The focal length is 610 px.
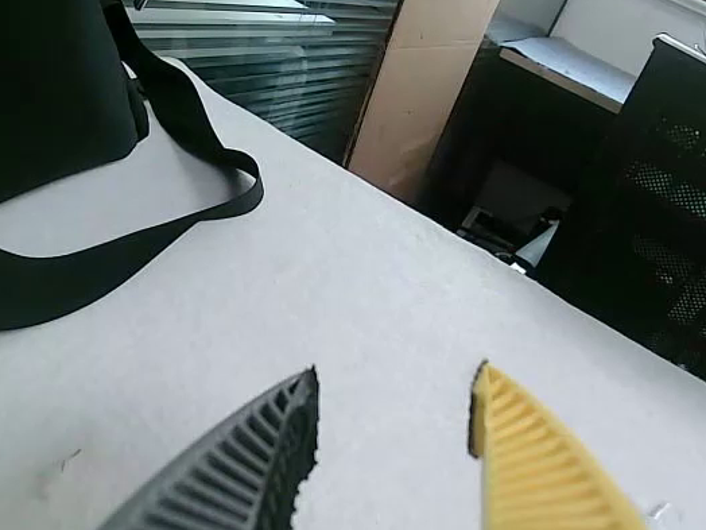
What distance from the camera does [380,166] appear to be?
118.3cm

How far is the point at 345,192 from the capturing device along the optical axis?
49.8 cm

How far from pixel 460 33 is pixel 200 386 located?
1.059 metres

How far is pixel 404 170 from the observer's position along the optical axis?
51.61 inches

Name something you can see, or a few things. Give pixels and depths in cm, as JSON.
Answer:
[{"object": "black bag", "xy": [28, 54], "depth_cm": 30.4}]

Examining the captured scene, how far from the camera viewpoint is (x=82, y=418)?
0.249 meters

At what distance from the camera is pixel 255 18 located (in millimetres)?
830

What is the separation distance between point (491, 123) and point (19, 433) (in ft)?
5.513

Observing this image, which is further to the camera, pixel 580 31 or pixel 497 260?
pixel 580 31

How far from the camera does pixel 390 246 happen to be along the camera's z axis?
0.450 m

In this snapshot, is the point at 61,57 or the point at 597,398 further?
the point at 597,398

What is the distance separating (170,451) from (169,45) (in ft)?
2.006

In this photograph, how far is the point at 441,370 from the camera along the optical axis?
1.156ft

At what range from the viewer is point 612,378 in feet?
1.332

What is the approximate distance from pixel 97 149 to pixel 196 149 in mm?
89

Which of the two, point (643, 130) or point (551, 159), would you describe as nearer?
point (643, 130)

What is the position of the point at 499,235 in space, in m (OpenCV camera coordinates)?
(0.468, -0.095, 1.933)

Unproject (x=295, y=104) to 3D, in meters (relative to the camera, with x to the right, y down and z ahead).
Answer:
(-0.097, -0.271, 1.028)
